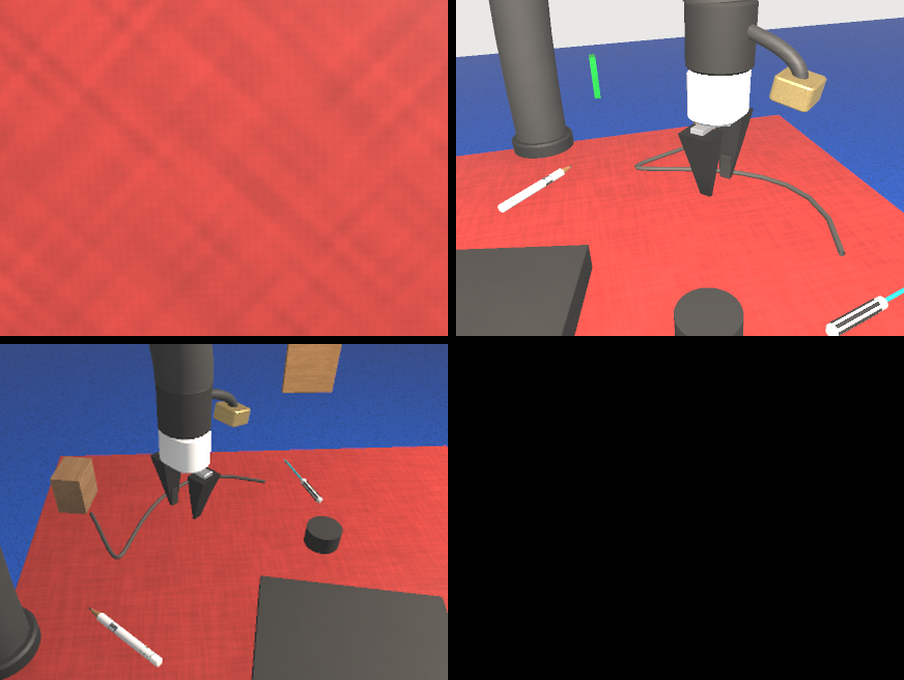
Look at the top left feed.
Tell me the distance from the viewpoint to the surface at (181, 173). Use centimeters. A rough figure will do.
14 cm
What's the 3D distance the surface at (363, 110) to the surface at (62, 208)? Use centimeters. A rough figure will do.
7 cm
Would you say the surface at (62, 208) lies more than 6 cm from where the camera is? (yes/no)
Yes
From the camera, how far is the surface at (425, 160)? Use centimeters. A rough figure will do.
13 cm
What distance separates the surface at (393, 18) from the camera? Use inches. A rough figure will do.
5 in
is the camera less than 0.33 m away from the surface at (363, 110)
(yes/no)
Yes
